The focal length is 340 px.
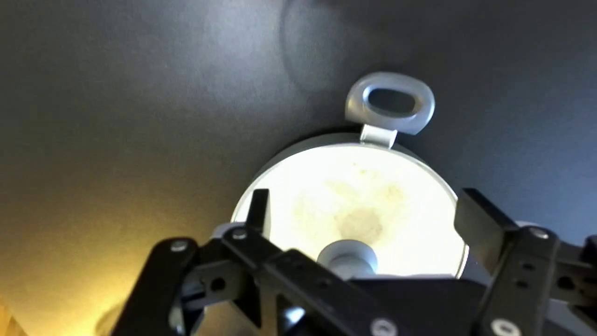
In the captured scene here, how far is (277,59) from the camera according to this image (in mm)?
381

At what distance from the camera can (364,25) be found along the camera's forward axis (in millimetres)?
362

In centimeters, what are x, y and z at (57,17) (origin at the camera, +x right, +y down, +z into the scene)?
(-26.8, -16.9, 37.9)

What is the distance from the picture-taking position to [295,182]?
1.433 feet

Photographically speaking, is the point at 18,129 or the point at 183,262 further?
the point at 18,129

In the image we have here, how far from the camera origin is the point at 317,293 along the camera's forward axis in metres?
0.08

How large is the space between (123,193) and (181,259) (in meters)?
0.41

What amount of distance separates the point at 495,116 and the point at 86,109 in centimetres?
48.3

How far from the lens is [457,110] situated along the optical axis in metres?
0.39

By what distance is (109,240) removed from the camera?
0.49 meters

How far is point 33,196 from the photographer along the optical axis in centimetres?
46.7

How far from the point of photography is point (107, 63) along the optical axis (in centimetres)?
39.3

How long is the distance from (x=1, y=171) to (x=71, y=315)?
25.1 centimetres

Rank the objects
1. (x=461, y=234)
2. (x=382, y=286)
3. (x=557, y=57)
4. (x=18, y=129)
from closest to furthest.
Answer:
(x=382, y=286)
(x=461, y=234)
(x=557, y=57)
(x=18, y=129)

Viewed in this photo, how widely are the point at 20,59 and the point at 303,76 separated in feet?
1.08

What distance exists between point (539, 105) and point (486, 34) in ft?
0.34

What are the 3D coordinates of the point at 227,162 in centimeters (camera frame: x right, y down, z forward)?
(-9.2, -1.0, 43.2)

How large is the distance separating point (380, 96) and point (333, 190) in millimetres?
141

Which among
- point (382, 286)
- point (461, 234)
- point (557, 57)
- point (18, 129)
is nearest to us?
point (382, 286)

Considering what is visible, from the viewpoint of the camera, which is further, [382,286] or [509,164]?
[509,164]

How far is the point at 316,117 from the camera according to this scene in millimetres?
405

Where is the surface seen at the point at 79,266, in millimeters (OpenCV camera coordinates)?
(-328, 143, 509)
